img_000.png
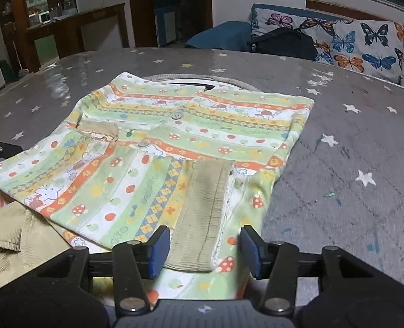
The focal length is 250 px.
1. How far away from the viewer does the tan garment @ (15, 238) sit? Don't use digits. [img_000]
One hundred fifty-one millimetres
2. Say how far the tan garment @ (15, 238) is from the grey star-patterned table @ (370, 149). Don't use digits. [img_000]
Three hundred eighty millimetres
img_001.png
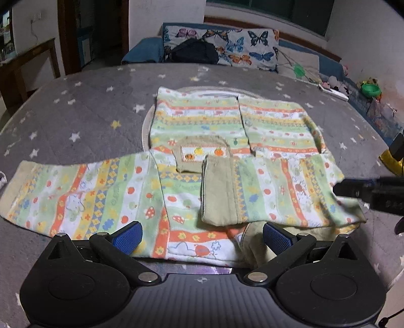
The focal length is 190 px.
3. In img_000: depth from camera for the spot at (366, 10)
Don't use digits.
One thousand five hundred thirty-eight millimetres
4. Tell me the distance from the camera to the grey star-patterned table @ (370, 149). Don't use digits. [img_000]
Two hundred fifty-one millimetres
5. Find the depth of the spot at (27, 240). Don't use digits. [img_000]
One hundred fifty-five millimetres
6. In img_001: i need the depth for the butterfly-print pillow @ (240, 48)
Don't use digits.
One thousand four hundred seventy-three millimetres
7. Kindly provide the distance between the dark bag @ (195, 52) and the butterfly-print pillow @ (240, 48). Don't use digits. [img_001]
Five hundred thirty millimetres
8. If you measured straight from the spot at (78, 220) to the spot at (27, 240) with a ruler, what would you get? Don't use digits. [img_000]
Fifty millimetres
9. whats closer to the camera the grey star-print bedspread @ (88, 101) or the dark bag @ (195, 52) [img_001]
The grey star-print bedspread
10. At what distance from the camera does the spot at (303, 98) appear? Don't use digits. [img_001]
Four hundred sixty-four millimetres
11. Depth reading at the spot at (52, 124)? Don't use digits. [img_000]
Three hundred thirty-three millimetres
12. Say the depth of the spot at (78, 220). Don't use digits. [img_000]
One hundred seventy-one millimetres
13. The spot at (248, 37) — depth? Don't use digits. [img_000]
One thousand five hundred fifty millimetres
